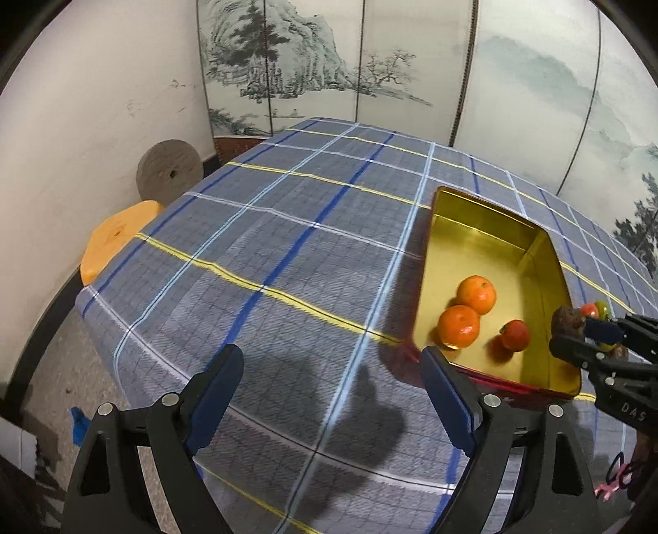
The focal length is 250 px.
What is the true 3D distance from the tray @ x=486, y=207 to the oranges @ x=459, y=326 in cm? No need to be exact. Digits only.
19

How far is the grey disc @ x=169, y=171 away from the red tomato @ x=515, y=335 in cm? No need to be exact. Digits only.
164

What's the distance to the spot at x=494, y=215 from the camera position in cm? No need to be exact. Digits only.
27

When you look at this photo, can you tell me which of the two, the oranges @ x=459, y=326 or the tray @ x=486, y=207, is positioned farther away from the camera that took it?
tray

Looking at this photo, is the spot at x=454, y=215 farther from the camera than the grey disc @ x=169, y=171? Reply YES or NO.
NO

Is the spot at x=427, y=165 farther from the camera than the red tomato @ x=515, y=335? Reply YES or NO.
YES

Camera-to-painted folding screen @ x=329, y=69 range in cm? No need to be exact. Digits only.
87

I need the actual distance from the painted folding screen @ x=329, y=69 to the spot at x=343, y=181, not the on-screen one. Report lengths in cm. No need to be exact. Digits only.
96

